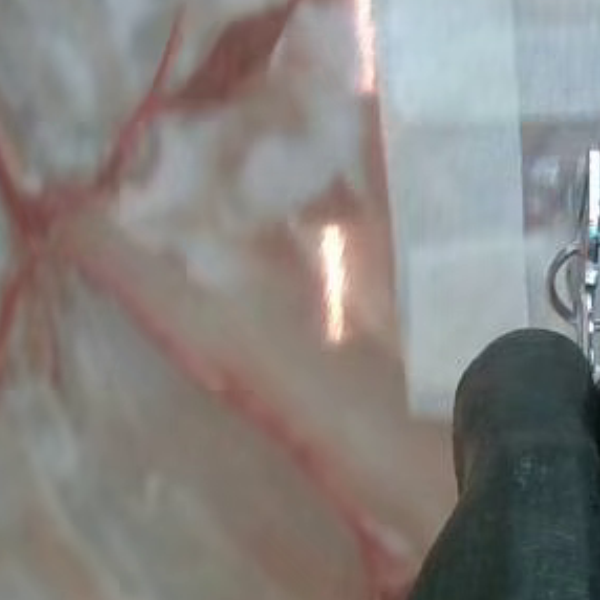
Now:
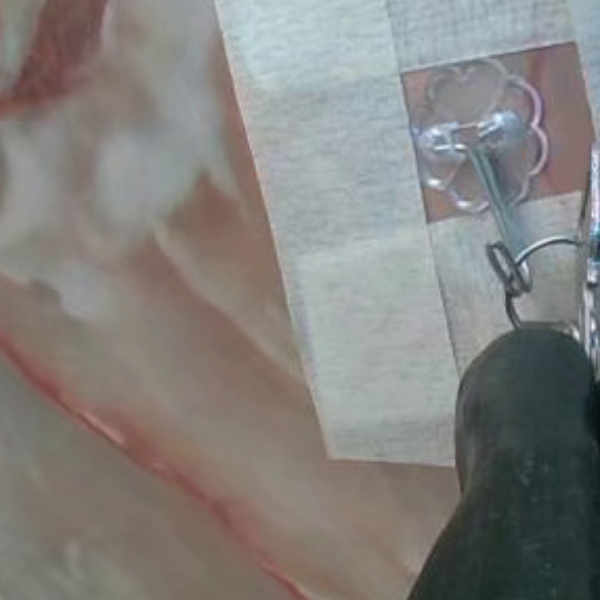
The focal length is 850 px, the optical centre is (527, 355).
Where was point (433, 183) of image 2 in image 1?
[533, 205]
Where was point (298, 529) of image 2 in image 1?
[371, 471]
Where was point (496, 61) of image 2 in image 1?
[596, 121]
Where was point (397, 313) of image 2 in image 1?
[488, 301]
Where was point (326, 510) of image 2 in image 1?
[399, 456]
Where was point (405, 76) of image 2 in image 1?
[524, 124]
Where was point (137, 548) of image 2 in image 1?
[216, 482]
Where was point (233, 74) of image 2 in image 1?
[381, 104]
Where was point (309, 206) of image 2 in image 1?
[428, 212]
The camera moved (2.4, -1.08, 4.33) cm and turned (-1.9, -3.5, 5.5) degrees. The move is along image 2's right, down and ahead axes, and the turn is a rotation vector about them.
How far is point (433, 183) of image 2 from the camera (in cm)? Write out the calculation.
Same point in image 1: (533, 205)
Lens distortion: small
Corrected for the turn = (533, 205) rotated by (1.9, 3.5, -5.5) degrees = (569, 173)
Parallax in x = 569 − 433 = 136 px
Pixels from centre = 569 − 527 = 42 px
Depth = (focal length × move right − pixels from centre × move ahead) / parallax = (850 × 2.4 − 42 × 4.33) / 136 = (2040 − 181.86) / 136 = 1858.14 / 136 = 13.7 cm
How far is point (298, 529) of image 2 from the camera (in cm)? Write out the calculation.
Same point in image 1: (371, 471)
Lens distortion: small
Corrected for the turn = (371, 471) rotated by (1.9, 3.5, -5.5) degrees = (435, 453)
Parallax in x = 435 − 298 = 137 px
Pixels from centre = 435 − 527 = -92 px
Depth = (focal length × move right − pixels from centre × move ahead) / parallax = (850 × 2.4 − (-92) × 4.33) / 137 = (2040 − (-398.36)) / 137 = 2438.36 / 137 = 17.8 cm
